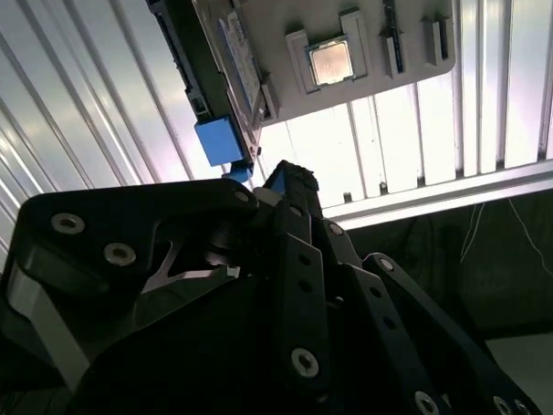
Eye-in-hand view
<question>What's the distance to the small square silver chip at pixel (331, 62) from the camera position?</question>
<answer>0.312 m.</answer>
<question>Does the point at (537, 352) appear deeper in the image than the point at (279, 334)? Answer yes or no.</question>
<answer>Yes.</answer>
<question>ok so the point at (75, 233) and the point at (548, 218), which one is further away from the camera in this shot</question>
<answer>The point at (548, 218).</answer>
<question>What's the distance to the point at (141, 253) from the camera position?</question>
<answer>0.074 m.</answer>
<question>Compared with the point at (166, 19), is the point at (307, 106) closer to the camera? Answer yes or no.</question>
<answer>No.</answer>
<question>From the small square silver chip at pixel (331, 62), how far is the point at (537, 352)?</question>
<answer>1.925 m.</answer>
